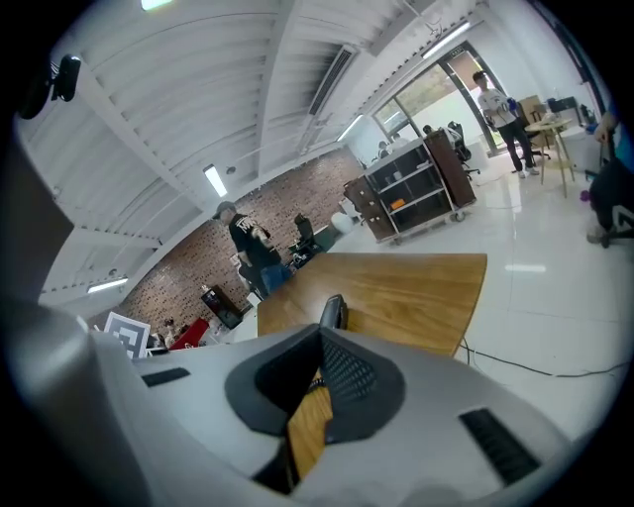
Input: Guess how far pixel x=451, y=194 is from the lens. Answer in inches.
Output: 47.3 in, roughly.
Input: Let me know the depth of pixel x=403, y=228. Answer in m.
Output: Its depth is about 1.668 m.
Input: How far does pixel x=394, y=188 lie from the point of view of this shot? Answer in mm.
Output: Looks like 1730 mm.
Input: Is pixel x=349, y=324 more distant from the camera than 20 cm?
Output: yes
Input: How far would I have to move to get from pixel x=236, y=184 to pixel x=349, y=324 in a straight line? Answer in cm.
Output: Somewhere around 390.5 cm.
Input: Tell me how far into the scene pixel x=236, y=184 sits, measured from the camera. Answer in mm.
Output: 3139 mm from the camera.
